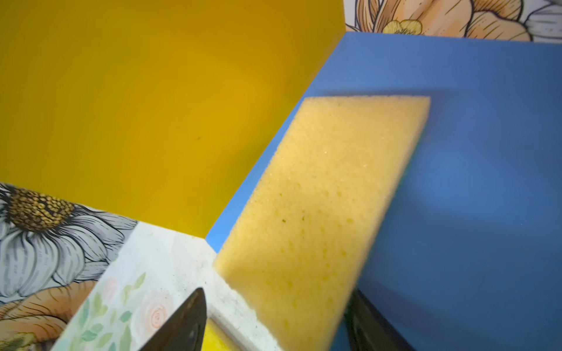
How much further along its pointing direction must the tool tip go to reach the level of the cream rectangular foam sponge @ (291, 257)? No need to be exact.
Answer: ~1 cm
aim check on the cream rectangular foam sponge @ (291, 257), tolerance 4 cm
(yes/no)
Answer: yes
